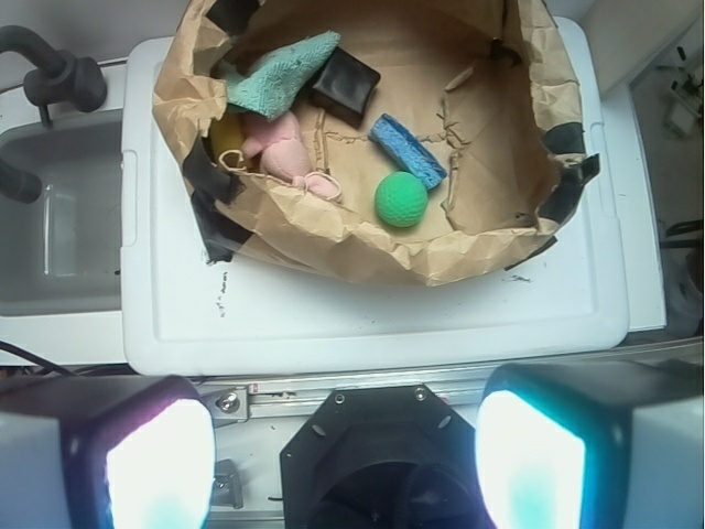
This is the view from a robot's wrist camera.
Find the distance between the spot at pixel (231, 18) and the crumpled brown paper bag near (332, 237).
About 15.3 centimeters, straight-line.
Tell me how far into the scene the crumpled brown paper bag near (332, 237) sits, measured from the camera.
19.6 centimeters from the camera.
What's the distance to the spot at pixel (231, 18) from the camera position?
Depth: 21.6 centimeters.
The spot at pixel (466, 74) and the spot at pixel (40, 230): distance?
Best guess: 39.7 centimeters.
